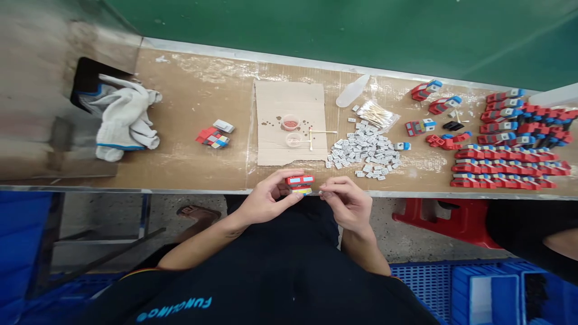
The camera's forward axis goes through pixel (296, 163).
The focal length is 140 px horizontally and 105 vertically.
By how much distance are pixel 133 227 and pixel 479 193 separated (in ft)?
5.553

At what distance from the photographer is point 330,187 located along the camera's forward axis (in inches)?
8.07

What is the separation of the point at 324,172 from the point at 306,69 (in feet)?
1.076

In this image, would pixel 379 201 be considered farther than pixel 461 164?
Yes

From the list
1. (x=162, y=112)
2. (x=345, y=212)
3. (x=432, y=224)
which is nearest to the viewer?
(x=345, y=212)

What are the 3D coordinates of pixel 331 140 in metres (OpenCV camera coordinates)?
(0.081, -0.073, 0.331)

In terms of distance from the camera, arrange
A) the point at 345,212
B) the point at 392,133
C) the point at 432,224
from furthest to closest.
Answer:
the point at 432,224 > the point at 392,133 > the point at 345,212

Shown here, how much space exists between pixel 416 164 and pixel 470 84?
347 mm

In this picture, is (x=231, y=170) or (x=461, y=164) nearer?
(x=231, y=170)

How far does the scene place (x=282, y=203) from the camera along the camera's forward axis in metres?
0.215

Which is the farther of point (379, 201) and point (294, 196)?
point (379, 201)

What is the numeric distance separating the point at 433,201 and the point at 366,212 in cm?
154.5

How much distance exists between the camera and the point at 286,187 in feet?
0.875

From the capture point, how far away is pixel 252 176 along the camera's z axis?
30.9 centimetres

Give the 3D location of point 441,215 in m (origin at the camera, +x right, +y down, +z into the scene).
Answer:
(1.295, 0.615, 1.262)

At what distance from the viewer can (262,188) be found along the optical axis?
0.225 metres

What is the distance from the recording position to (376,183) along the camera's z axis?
13.60 inches

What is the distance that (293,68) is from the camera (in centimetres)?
33.1

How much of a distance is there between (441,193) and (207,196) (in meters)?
1.211

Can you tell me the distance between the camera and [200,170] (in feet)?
0.974

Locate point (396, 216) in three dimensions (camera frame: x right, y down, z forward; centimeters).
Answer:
(79.7, 56.0, 113.0)

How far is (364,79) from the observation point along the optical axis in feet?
0.841

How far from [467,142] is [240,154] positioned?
1.973ft
